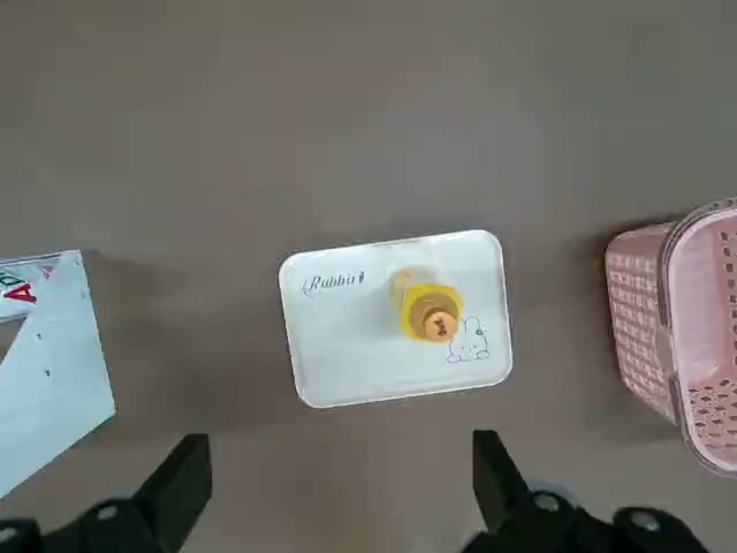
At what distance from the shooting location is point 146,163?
0.595 meters

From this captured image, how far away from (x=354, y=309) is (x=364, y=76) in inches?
12.25

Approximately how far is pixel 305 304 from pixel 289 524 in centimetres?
33.3

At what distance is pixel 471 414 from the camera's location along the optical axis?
2.104ft

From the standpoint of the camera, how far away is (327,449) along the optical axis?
0.644 m

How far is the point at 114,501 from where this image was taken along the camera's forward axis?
0.325 feet

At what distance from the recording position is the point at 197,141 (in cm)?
59.2

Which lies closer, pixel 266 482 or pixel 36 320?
pixel 36 320

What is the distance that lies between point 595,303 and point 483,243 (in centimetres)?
18.4

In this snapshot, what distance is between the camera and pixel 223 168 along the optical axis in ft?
1.960

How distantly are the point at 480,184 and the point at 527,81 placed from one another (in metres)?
0.149

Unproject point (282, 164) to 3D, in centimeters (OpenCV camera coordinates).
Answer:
(-11.7, -15.3, 59.8)

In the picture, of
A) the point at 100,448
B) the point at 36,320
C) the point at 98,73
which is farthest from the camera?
the point at 100,448

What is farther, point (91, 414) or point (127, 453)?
point (127, 453)

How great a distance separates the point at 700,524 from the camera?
667 millimetres

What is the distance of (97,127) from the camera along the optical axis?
23.16 inches

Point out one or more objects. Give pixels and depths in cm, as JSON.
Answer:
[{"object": "Rock Sugar Pear tray", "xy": [346, 351], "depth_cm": 62.6}]

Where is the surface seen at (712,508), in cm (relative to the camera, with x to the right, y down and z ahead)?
(51.1, 34.4, 66.3)
